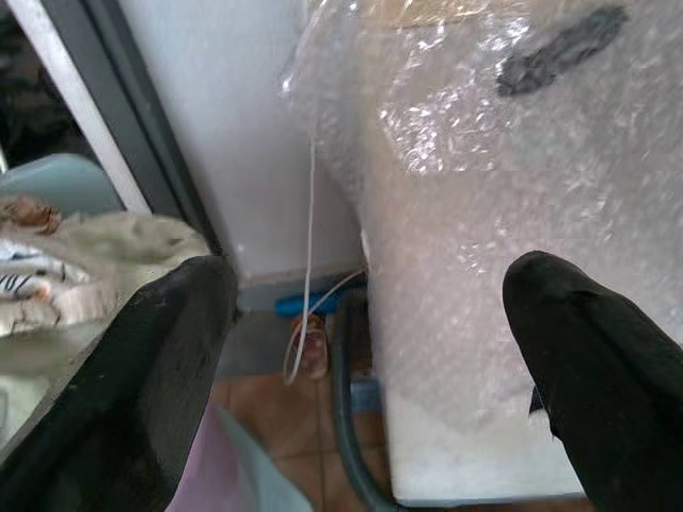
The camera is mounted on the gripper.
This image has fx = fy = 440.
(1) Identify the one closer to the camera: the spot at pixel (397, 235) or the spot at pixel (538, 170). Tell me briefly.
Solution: The spot at pixel (538, 170) is in front.
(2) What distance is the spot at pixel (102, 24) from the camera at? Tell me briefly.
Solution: It's 642 millimetres away.
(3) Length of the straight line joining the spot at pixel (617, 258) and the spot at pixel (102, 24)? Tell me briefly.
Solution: Roughly 740 millimetres.
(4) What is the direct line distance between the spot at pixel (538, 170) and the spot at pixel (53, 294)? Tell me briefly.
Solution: 260 millimetres
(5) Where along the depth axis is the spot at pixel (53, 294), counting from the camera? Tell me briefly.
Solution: 229 millimetres or so.
